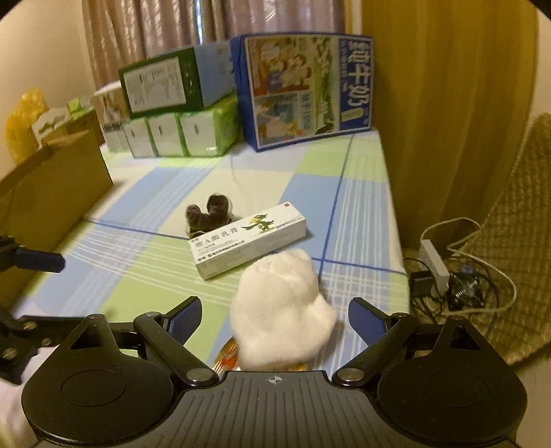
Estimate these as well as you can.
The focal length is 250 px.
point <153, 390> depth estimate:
1.9 inches
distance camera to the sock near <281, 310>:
7.4 inches
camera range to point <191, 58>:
13.8 inches
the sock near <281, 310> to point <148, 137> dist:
19.1 inches
